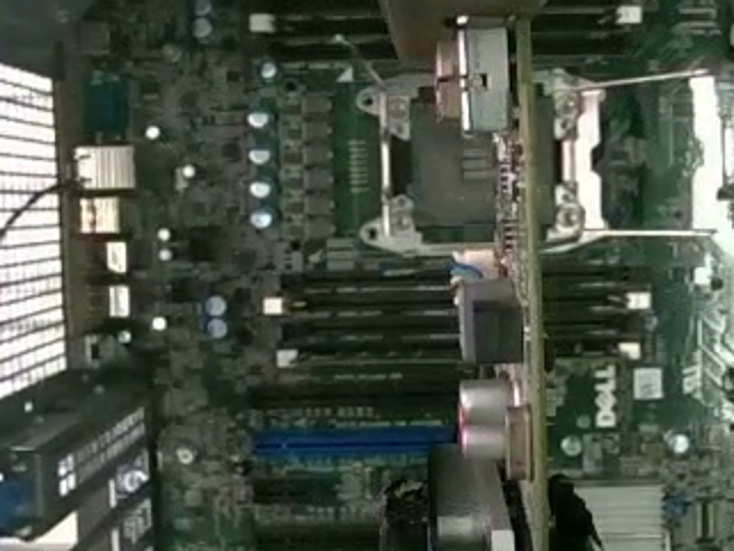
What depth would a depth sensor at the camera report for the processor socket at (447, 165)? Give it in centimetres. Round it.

About 37 centimeters

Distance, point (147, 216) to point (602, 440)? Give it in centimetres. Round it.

About 21 centimeters

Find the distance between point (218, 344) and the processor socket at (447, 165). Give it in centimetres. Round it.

About 12 centimeters

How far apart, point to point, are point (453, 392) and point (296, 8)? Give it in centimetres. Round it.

About 17 centimeters

